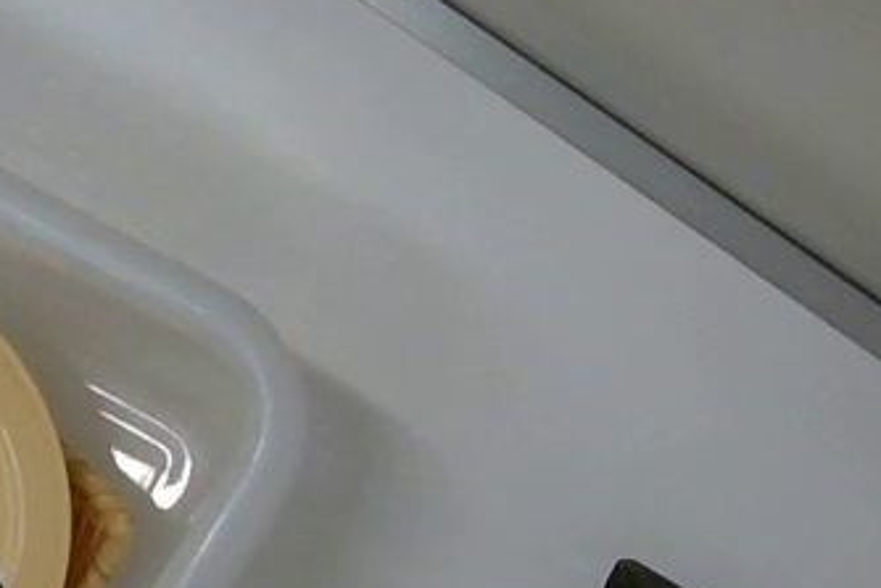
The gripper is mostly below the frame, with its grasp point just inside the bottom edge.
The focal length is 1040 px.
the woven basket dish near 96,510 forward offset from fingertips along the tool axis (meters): 0.141
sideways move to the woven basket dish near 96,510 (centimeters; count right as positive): -8.3
